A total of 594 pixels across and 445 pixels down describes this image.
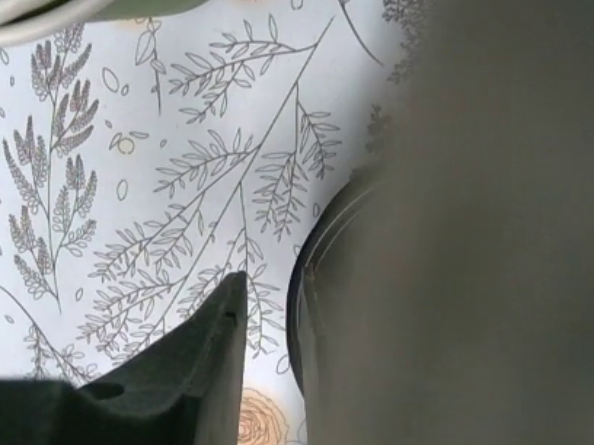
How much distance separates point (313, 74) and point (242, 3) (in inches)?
1.31

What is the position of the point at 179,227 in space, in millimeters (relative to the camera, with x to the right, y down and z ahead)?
(-43, 2, 210)

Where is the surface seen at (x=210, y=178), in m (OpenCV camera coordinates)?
(-0.031, -0.016, 0.204)

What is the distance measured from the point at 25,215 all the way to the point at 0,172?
0.061 ft

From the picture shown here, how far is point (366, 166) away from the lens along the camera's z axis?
7.78 inches

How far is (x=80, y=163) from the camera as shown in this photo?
0.21 metres

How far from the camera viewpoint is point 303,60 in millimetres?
190

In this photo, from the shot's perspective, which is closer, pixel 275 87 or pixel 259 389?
pixel 275 87

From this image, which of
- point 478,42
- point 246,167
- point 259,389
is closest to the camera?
point 478,42

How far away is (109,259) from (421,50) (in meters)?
0.14

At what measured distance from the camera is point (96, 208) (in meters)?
0.21

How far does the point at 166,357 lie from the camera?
0.09 meters

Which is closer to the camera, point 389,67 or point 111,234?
point 389,67

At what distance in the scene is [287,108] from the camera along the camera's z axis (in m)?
0.20

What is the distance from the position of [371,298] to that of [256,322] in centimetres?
4.8

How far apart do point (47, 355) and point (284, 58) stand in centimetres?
15.3

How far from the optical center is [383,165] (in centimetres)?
19.6

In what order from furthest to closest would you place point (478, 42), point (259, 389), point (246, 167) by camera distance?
point (259, 389), point (246, 167), point (478, 42)

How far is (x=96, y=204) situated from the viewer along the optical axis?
0.21 meters

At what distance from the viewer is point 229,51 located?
0.19 m

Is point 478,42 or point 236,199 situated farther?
point 236,199

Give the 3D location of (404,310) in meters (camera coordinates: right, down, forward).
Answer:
(0.036, 0.030, 0.195)

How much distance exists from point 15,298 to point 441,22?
0.19 metres
